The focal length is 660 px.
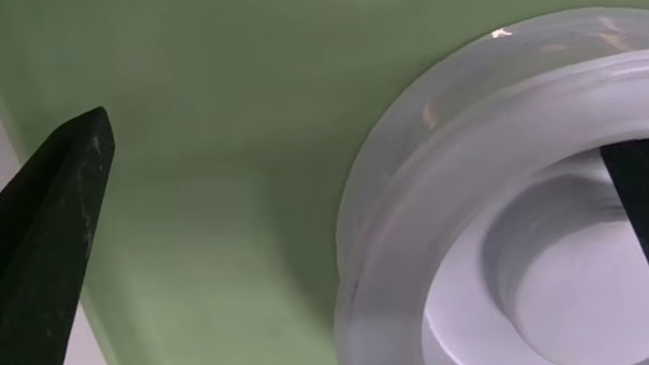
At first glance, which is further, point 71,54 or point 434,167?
point 71,54

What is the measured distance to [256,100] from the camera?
0.456 feet

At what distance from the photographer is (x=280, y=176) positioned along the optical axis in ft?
0.480

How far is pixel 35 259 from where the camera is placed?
0.280 feet

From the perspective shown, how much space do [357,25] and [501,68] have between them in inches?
1.16

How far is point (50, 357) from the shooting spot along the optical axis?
0.302 feet

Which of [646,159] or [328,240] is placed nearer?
[646,159]

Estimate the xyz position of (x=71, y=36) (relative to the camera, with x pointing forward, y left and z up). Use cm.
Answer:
(13.3, 5.2, 3.0)

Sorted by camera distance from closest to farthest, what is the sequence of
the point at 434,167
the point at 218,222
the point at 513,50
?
1. the point at 434,167
2. the point at 513,50
3. the point at 218,222

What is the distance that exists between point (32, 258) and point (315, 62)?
7.1cm

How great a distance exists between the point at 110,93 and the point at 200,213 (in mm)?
33

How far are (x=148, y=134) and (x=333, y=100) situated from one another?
41 millimetres

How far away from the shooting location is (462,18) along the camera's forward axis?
0.433 feet

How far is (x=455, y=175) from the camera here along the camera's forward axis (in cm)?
10.9

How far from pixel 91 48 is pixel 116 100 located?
0.039 feet

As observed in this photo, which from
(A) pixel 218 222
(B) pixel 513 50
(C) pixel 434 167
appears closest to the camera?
(C) pixel 434 167

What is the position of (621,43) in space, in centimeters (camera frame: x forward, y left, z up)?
(12.5, -5.6, 2.6)

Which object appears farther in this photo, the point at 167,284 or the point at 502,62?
the point at 167,284

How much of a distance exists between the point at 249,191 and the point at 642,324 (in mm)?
86

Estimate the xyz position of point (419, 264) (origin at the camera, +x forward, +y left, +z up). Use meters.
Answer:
(0.116, -0.016, -0.014)

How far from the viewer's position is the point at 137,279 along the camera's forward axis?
0.518 ft

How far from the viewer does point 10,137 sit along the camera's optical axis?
145mm

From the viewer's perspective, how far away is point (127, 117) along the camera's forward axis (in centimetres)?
14.0
